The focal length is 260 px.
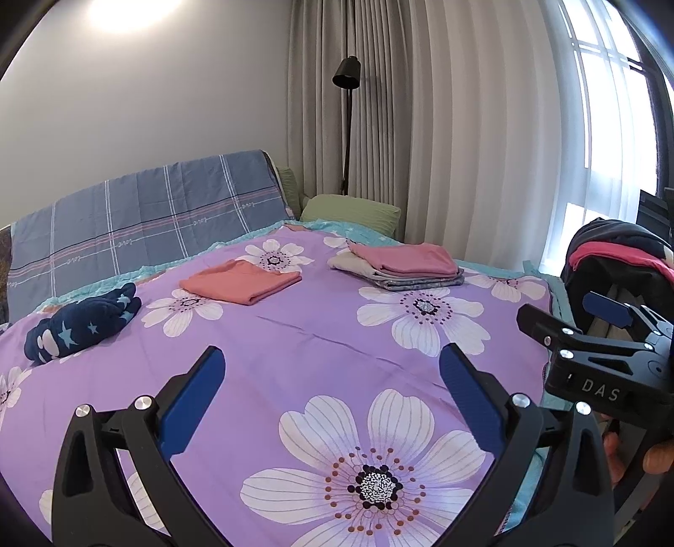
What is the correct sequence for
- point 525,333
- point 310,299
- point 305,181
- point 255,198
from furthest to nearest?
point 305,181
point 255,198
point 310,299
point 525,333

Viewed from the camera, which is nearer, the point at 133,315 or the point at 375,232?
the point at 133,315

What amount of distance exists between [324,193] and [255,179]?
0.437 meters

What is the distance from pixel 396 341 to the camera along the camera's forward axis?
36.5 cm

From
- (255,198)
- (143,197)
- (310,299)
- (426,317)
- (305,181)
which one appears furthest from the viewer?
(305,181)

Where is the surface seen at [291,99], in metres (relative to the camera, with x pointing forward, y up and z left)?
(1.459, 1.174, 0.289)

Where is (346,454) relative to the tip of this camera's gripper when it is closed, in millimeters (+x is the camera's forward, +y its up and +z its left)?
(93, -155, -13)

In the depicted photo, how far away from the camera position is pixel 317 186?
1.553m

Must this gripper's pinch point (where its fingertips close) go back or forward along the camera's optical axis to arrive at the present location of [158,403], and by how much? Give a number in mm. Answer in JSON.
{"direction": "back", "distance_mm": 67}

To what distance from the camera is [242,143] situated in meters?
1.381

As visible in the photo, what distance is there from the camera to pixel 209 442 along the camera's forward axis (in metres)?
0.218

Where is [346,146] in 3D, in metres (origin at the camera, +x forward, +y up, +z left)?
(1.326, 0.700, -0.066)

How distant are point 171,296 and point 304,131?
134.9cm

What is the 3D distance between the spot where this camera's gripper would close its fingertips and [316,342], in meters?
0.255

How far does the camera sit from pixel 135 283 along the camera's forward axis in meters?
0.721

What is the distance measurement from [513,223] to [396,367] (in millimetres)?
870

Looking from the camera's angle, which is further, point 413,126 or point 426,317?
point 413,126

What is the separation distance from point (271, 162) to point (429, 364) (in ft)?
4.493

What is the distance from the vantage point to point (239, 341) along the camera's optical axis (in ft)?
1.255

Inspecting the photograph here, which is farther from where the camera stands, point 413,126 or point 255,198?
point 255,198

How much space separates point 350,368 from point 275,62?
190.2 cm

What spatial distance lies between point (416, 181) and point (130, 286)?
3.874ft

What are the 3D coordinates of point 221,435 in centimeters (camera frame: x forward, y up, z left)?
(23.0, -18.4, 12.7)

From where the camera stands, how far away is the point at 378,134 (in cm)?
112.1

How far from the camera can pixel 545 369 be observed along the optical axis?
0.283 m

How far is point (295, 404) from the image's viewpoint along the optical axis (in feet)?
0.921

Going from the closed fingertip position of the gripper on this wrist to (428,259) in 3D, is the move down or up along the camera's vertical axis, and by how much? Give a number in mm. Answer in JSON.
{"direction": "up", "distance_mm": 65}
